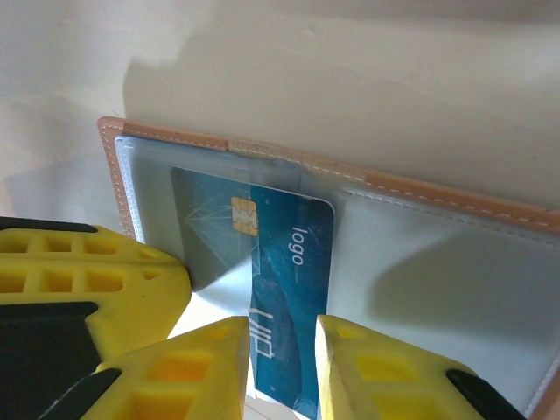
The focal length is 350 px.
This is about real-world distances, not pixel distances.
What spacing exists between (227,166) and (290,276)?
0.116 ft

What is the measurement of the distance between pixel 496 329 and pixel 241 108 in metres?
0.08

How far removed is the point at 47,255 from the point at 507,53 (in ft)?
0.41

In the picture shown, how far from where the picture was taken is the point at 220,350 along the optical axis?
0.07m

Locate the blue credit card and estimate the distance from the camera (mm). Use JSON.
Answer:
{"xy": [293, 245], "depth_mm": 93}

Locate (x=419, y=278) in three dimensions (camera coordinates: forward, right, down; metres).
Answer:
(0.081, 0.033, 0.016)

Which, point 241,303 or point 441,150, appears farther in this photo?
point 241,303

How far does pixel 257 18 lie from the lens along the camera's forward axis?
8.3cm

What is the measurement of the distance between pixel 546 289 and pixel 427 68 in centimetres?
4.9

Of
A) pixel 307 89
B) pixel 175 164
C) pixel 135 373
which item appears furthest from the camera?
pixel 175 164

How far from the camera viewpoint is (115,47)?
11.3cm

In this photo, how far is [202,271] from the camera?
117 mm

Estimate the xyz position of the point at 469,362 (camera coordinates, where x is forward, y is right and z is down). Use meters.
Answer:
(0.081, 0.045, 0.036)

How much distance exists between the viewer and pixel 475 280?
7.3 centimetres

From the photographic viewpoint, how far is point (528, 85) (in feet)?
0.20

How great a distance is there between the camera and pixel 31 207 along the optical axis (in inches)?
8.16

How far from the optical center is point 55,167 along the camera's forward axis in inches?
6.68

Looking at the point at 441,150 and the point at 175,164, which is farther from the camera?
the point at 175,164
